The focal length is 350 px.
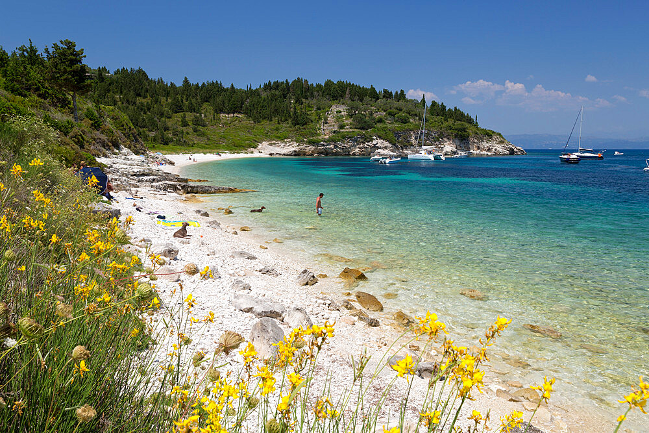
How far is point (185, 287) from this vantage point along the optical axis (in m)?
7.48

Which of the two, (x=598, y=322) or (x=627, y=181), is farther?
(x=627, y=181)

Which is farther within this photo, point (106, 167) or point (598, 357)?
point (106, 167)

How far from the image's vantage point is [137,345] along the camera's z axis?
9.95ft

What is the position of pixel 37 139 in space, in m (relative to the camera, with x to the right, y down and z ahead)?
(-9.24, -2.47, 11.21)

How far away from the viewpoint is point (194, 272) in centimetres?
434

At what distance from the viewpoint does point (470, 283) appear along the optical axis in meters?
10.7

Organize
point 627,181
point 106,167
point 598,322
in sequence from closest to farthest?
point 598,322
point 106,167
point 627,181

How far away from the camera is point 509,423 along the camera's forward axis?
2.01 meters

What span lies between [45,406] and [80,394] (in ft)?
0.62

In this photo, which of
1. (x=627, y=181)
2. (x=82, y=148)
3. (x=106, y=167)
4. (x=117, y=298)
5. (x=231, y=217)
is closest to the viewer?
(x=117, y=298)

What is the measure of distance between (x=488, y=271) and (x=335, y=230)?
7.74 m

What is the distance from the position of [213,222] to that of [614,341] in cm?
1592

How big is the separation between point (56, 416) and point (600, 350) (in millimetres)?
9255

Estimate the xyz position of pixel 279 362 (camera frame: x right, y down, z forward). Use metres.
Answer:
(-0.28, 0.91, 2.16)

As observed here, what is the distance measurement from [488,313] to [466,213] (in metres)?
16.2

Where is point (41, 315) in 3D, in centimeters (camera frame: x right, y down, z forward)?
(-210, 73, 258)

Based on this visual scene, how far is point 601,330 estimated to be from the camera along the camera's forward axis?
817 cm

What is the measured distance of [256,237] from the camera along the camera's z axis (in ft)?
52.9

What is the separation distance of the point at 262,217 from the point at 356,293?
12037mm

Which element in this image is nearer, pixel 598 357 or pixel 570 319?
pixel 598 357

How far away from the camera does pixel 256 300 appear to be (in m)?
7.21

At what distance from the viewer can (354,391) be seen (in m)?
4.78
